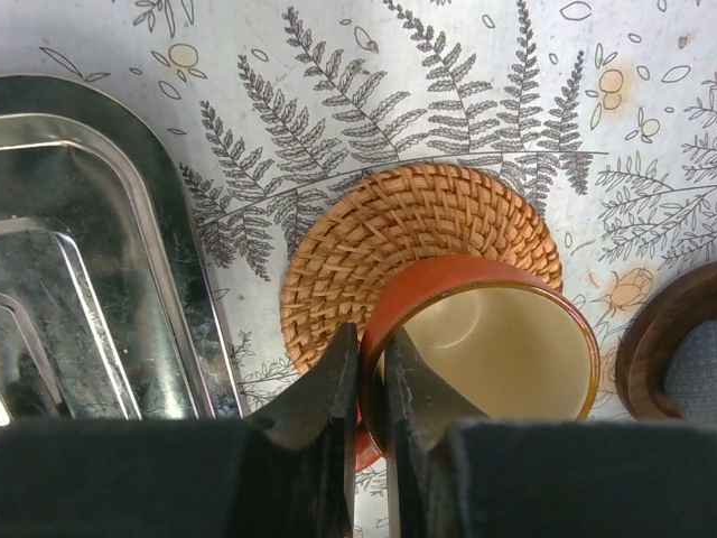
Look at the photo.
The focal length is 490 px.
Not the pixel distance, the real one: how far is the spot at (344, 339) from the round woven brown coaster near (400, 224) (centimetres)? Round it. about 6 cm
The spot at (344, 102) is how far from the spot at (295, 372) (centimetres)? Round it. about 10 cm
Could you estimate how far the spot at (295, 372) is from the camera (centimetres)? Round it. about 19 cm
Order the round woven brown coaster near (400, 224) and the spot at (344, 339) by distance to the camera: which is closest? the spot at (344, 339)
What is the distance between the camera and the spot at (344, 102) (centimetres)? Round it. about 15 cm
